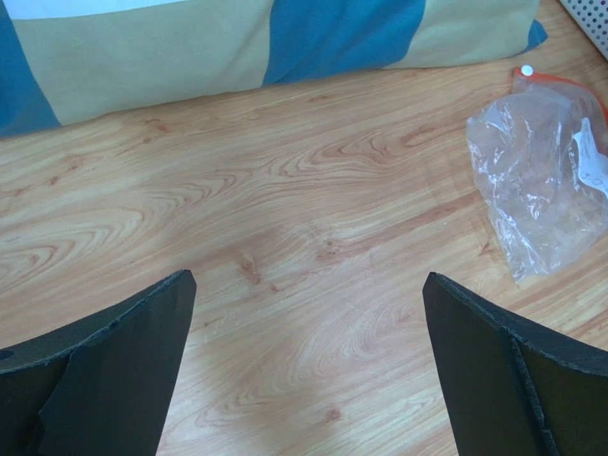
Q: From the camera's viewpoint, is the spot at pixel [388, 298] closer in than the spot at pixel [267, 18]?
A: No
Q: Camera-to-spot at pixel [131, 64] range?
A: 33.8 cm
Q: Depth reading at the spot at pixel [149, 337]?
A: 11.0 cm
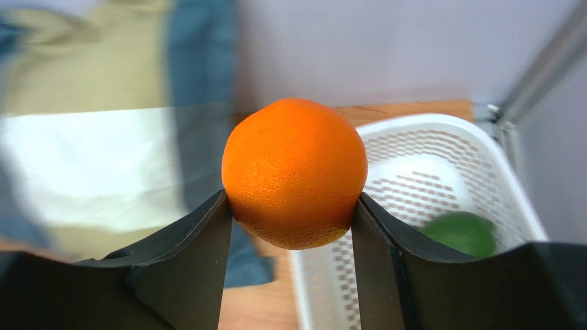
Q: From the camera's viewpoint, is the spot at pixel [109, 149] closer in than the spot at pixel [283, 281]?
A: Yes
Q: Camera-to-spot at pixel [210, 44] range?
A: 29.7 cm
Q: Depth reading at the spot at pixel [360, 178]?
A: 12.6 cm
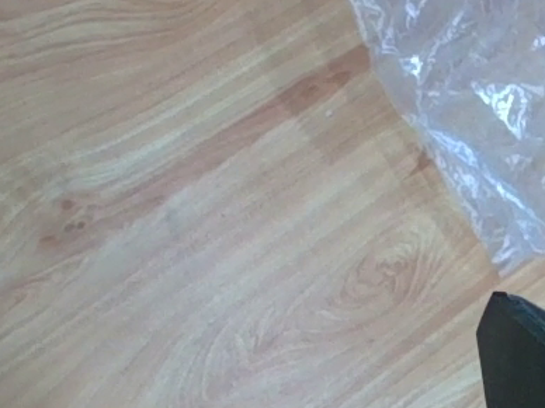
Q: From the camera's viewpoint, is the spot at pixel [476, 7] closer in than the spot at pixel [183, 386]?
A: No
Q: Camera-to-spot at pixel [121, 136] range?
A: 43.2 cm
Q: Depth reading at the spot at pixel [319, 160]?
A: 47.1 cm
